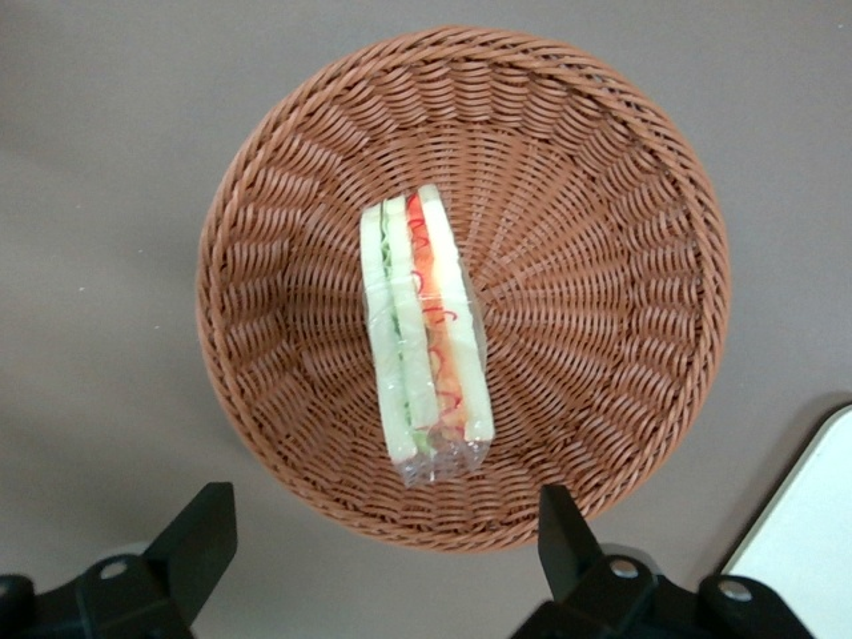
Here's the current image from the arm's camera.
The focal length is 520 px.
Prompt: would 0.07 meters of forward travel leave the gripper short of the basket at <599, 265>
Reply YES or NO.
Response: YES

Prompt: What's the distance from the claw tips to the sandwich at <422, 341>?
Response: Around 0.086 meters to the sandwich at <422, 341>.

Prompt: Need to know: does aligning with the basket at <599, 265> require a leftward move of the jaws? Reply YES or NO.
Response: NO

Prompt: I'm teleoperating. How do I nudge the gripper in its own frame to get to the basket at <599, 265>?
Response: You'd move 0.117 meters right, 0.063 meters up and 0.164 meters forward.

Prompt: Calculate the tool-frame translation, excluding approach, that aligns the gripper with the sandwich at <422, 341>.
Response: Move 0.009 meters right and 0.033 meters up.

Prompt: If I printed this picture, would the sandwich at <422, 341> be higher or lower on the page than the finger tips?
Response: The sandwich at <422, 341> is higher in the picture.

